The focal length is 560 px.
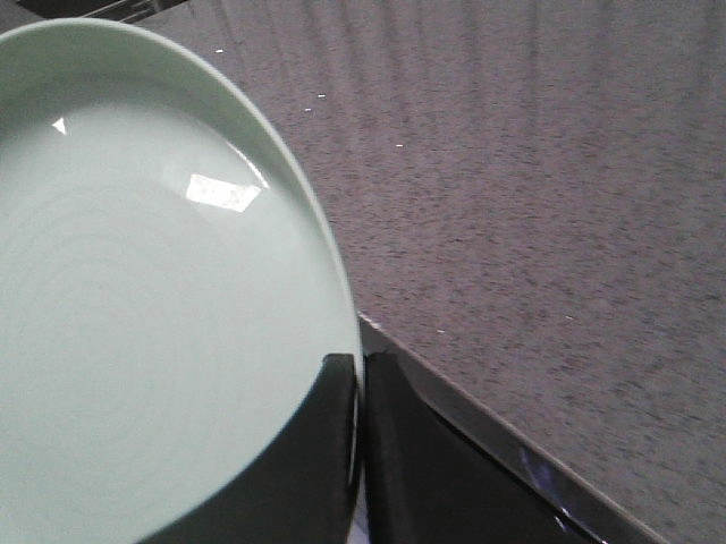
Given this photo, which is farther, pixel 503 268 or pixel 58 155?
pixel 503 268

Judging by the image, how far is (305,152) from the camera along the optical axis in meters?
0.527

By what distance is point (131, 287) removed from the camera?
15.4 centimetres

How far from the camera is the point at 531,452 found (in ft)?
0.918

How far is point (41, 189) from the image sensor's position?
0.165m

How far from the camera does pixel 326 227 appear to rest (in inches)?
5.44

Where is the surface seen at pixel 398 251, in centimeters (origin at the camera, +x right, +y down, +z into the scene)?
(2.6, -0.2, 40.0)

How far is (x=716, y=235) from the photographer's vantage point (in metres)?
0.363

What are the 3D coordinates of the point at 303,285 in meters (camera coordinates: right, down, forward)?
(-0.015, 0.008, 0.142)

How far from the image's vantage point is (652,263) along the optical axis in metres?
0.353

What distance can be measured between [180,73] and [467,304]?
0.250m

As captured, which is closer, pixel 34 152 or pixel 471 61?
pixel 34 152

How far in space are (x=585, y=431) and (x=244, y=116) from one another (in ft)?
0.764

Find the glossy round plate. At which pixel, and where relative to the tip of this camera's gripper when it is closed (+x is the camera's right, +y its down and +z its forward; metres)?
[137,319], offset (-0.061, -0.012, 0.032)

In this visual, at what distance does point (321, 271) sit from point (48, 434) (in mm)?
88

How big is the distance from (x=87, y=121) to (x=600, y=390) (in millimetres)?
267

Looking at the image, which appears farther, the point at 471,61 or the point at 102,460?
the point at 471,61

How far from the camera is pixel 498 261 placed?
0.376m
